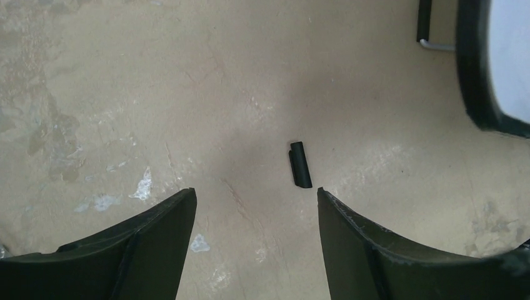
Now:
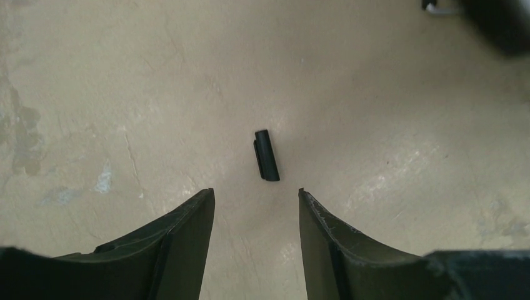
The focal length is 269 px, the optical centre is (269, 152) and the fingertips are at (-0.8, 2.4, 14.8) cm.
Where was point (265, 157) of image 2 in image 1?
[300, 166]
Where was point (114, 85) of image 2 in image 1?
[155, 96]
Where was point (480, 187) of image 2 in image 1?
[475, 192]
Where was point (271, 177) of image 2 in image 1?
[305, 184]
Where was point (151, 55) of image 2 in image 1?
[193, 69]
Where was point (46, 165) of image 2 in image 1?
[85, 172]
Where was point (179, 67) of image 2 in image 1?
[219, 81]
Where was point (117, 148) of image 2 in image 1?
[158, 156]
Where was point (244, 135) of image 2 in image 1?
[280, 146]
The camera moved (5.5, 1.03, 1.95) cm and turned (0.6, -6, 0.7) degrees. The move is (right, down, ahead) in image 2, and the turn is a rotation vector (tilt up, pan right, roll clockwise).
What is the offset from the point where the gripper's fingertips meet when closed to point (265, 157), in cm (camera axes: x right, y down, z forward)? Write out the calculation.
Match in image 1: (300, 166)
Lens distortion: small
Without the rotation = (300, 166) rotated by (-0.6, 6, -0.7) degrees = (329, 169)
Parallax in x = 329 − 265 = 64 px
Pixels from centre = 329 − 269 = 60 px
Depth = (focal length × move right − pixels from centre × move ahead) ÷ parallax = (269 × 5.5 − 60 × 1.95) ÷ 64 = (1479.5 − 117) ÷ 64 = 1362.5 ÷ 64 = 21.3 cm
Right of the camera = (x − centre x) × depth ÷ focal length = (265 − 269) × 21.3 ÷ 269 = -0.3 cm
Down from the camera = (y − centre y) × depth ÷ focal length = (157 − 152) × 21.3 ÷ 269 = 0.4 cm
From the fingertips = (right, down, depth) − fingertips = (-0.3, 0.4, 21.3) − (-0.8, 2.4, 14.8) = (0.5, -2.0, 6.5) cm
Would closing now pinch that exact spot? no
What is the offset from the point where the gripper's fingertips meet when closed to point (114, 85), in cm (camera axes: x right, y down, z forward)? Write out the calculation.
Match in image 1: (155, 96)
Lens distortion: small
Without the rotation = (155, 96) rotated by (-0.6, 6, -0.7) degrees = (187, 102)
Parallax in x = 187 − 114 = 73 px
Pixels from centre = 187 − 269 = -82 px
Depth = (focal length × move right − pixels from centre × move ahead) ÷ parallax = (269 × 5.5 − (-82) × 1.95) ÷ 73 = (1479.5 − (-159.9)) ÷ 73 = 1639.4 ÷ 73 = 22.5 cm
Right of the camera = (x − centre x) × depth ÷ focal length = (114 − 269) × 22.5 ÷ 269 = -13.0 cm
Down from the camera = (y − centre y) × depth ÷ focal length = (85 − 152) × 22.5 ÷ 269 = -5.6 cm
From the fingertips = (right, down, depth) − fingertips = (-13.0, -5.6, 22.5) − (-0.8, 2.4, 14.8) = (-12.2, -8.0, 7.7) cm
Would closing now pinch that exact spot? no
